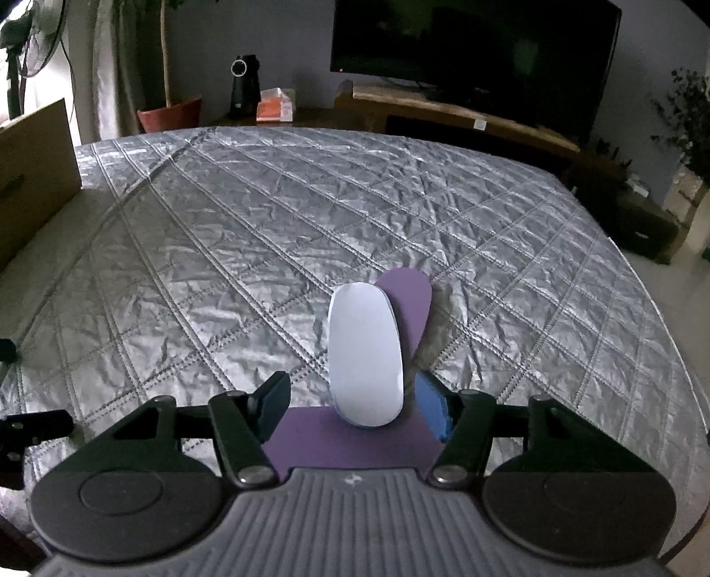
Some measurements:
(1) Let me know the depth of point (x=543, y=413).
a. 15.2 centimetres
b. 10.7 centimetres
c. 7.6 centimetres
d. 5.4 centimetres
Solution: c. 7.6 centimetres
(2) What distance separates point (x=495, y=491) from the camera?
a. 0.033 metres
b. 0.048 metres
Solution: b. 0.048 metres
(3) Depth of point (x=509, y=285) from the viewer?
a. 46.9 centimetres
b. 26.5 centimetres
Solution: b. 26.5 centimetres
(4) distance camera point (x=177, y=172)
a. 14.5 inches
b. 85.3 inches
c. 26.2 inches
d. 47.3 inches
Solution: a. 14.5 inches
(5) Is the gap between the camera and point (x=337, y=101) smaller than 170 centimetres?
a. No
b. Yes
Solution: b. Yes
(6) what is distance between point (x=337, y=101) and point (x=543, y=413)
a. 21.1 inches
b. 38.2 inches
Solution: b. 38.2 inches
